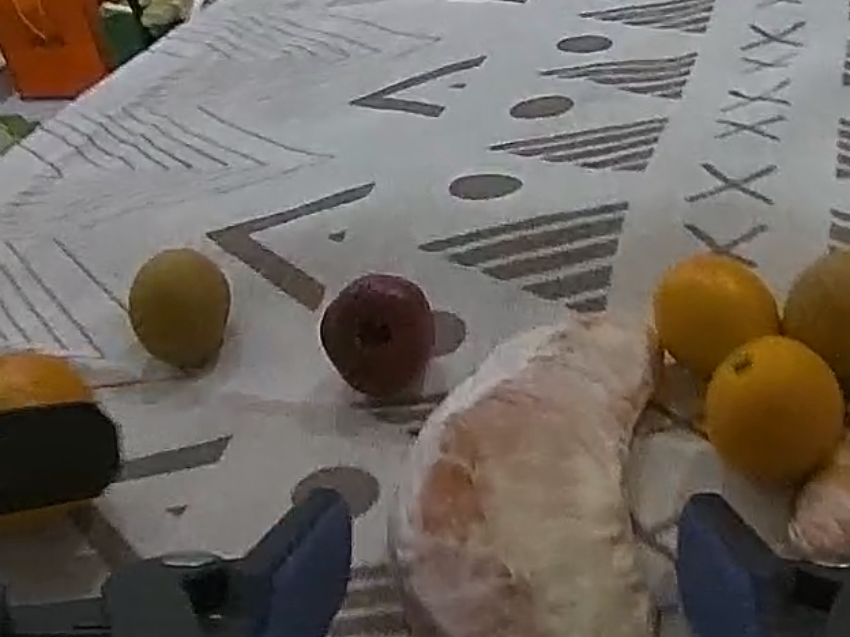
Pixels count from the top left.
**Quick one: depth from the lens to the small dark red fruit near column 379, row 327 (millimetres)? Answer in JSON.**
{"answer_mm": 209}

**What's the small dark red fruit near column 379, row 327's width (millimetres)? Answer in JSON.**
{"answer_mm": 24}

